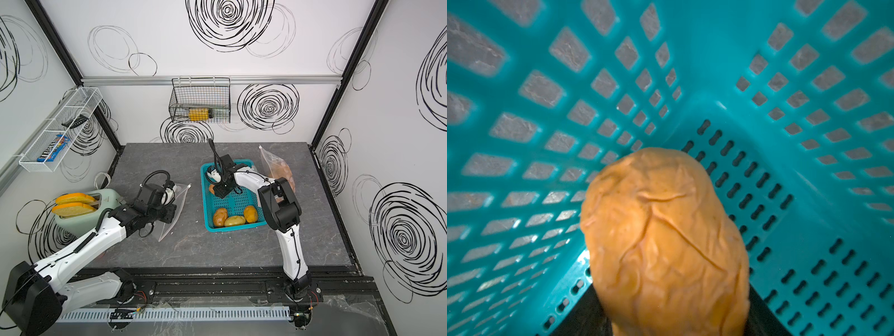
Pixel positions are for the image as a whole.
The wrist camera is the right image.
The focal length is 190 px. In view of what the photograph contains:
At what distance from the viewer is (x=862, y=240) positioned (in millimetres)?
106

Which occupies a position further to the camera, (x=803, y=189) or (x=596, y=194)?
(x=803, y=189)

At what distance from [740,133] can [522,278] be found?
148 mm

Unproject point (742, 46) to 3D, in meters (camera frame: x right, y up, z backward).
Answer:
(0.027, 0.043, -0.071)

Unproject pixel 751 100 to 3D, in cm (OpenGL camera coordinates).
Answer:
(4.1, 3.2, -9.5)

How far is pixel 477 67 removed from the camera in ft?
0.39

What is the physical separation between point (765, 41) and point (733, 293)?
0.254ft

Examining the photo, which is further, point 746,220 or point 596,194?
point 746,220

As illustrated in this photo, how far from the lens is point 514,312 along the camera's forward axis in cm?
12.5

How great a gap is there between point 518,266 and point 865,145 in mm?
167

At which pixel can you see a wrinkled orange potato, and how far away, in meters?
(664,238), 0.058 meters

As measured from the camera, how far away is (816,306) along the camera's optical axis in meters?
0.11

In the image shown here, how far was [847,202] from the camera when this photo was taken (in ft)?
0.33

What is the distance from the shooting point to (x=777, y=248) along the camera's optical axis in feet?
0.36

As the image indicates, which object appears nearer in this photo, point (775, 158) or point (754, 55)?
point (754, 55)

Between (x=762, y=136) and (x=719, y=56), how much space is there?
48 mm

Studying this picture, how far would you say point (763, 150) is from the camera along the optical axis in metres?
0.11

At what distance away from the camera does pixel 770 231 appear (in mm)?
109
